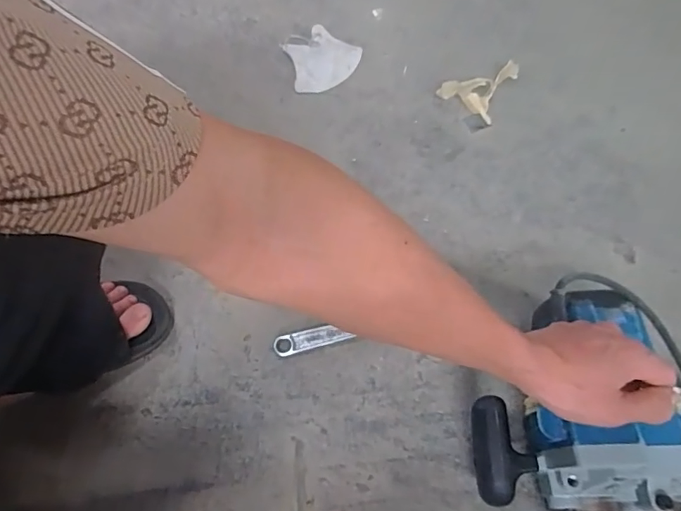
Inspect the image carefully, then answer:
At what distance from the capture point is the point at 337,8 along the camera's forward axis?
0.826 meters

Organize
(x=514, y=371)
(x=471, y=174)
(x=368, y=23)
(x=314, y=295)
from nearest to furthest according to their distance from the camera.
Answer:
1. (x=314, y=295)
2. (x=514, y=371)
3. (x=471, y=174)
4. (x=368, y=23)

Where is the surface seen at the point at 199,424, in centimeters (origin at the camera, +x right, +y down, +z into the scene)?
(-16.1, 19.3, 54.6)

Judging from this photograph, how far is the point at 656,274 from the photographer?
0.655 m

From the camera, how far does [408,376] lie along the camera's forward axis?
0.578m

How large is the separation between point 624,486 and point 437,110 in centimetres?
52.4

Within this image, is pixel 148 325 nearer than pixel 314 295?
No

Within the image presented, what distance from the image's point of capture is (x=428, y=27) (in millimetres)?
820

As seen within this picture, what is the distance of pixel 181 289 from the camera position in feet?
1.993

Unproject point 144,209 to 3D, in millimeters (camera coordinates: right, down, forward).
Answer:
(-73, -17, 178)

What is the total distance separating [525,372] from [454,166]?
0.409 m

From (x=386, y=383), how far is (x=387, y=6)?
61.8 cm

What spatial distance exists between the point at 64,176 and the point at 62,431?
49.2cm

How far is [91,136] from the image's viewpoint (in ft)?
0.520

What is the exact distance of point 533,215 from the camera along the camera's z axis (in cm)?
67.5

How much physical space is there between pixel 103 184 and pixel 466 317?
224 millimetres

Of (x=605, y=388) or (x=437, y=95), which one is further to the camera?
(x=437, y=95)

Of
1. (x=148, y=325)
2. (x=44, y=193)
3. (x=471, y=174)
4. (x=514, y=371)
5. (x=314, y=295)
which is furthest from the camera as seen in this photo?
(x=471, y=174)

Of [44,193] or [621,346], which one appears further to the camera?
[621,346]

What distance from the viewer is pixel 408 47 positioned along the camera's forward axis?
2.621 feet

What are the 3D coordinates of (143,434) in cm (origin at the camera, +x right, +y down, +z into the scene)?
(-22.4, 20.3, 53.9)

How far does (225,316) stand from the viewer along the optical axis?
0.596 metres

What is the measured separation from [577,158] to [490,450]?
1.436ft
